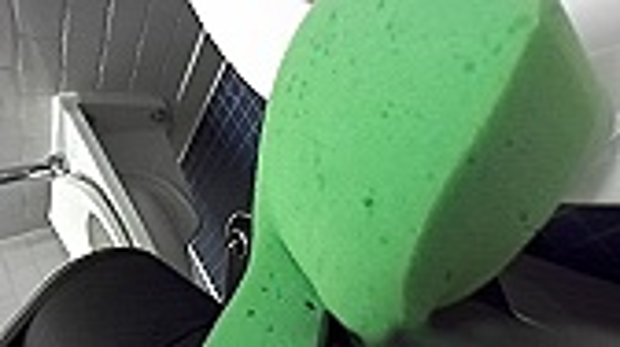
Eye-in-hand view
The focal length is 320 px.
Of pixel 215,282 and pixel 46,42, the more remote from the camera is pixel 215,282.
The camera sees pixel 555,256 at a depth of 52.7 centimetres.
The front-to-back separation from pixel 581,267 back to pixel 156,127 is 53.5 centimetres.
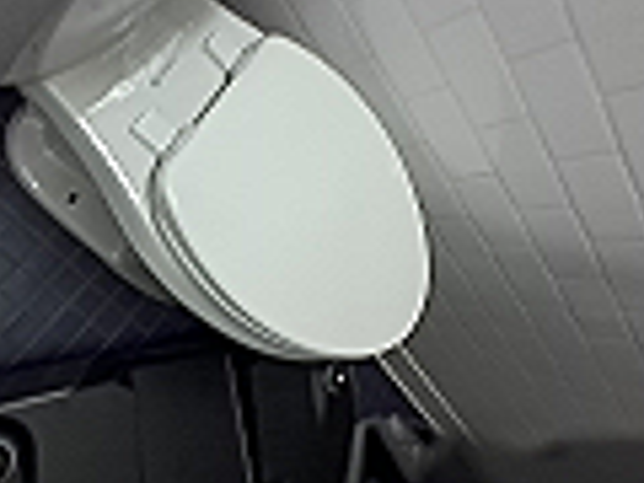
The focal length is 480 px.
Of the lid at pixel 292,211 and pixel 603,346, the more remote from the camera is pixel 603,346.
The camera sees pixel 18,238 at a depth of 80.2 centimetres.
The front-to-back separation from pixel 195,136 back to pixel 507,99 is 10.1 centimetres.
